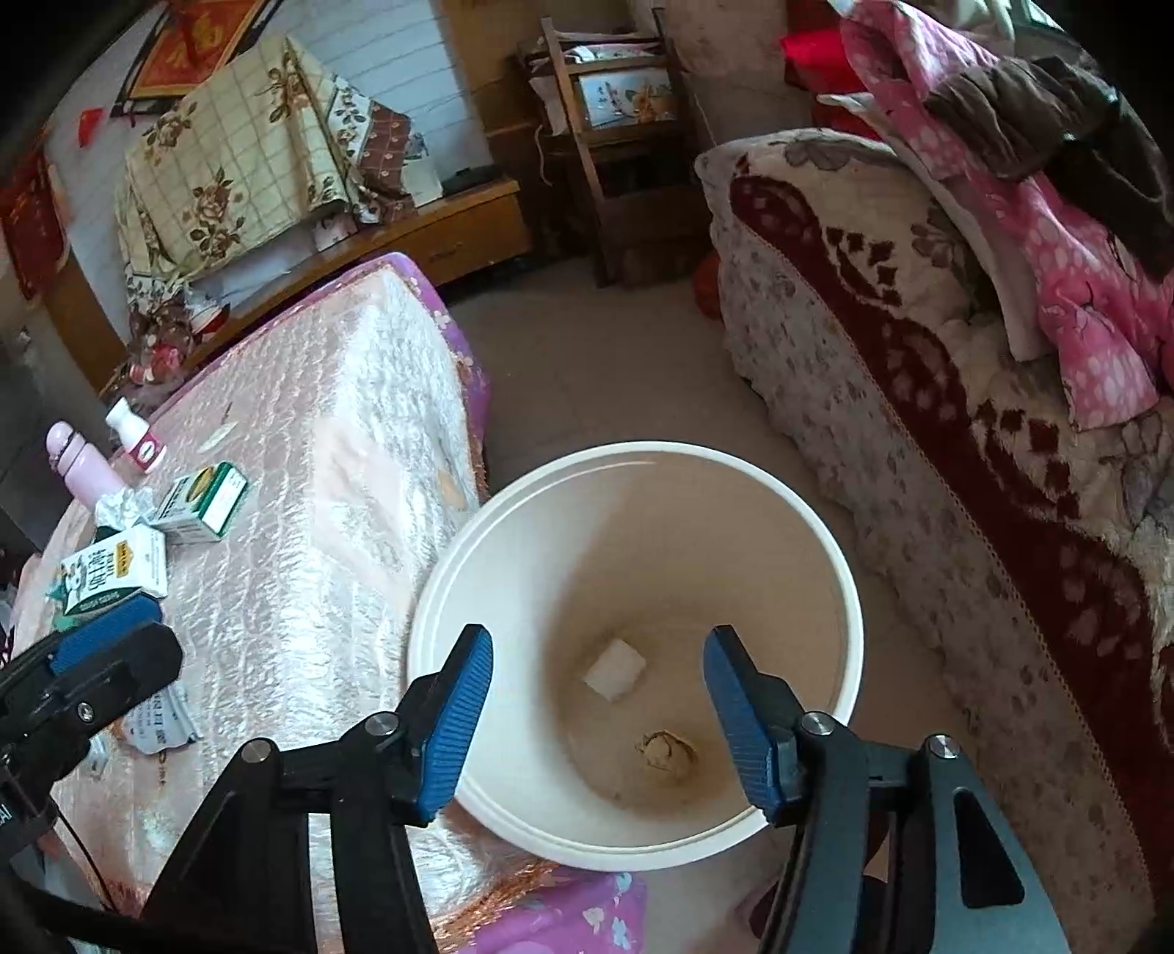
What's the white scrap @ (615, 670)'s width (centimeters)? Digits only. 4.8
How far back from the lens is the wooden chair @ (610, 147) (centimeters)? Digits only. 95.2
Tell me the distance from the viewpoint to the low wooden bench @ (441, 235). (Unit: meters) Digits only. 1.145
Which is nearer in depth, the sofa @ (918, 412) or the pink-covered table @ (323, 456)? pink-covered table
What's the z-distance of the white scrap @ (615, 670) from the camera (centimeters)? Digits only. 45.0
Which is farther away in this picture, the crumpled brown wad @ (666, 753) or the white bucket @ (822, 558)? crumpled brown wad
